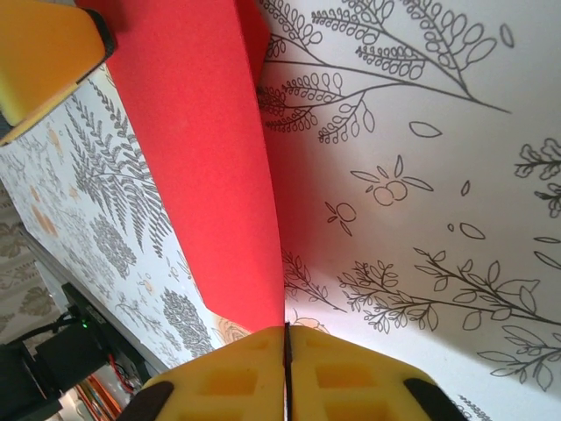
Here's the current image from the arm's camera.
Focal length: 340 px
Is the robot's tool lined up with the sheet @ 211,175, allowing 3 centimetres of error?
Answer: no
Tell me how far into the scene the sheet @ 211,175 sits, measured from the camera. In centimetres, please.
Answer: 11 centimetres
